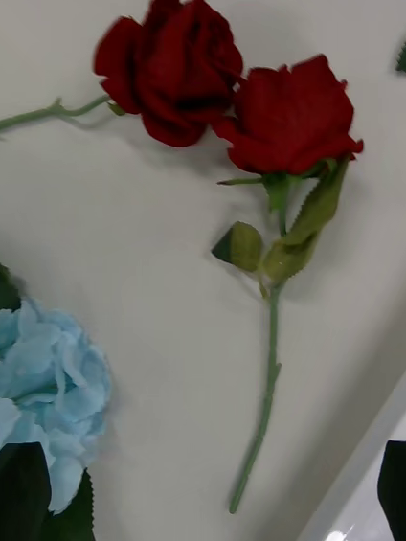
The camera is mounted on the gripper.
| depth to the spot at pixel 42,245 | 0.302 m. |
| the spot at pixel 399,87 distance from lens | 0.248 m. |
| the spot at pixel 337,431 depth value | 0.265 m. |
| camera-to-spot at pixel 394,80 distance | 0.249 m. |
| range the spot at pixel 42,245 to the spot at pixel 379,451 | 0.279 m. |
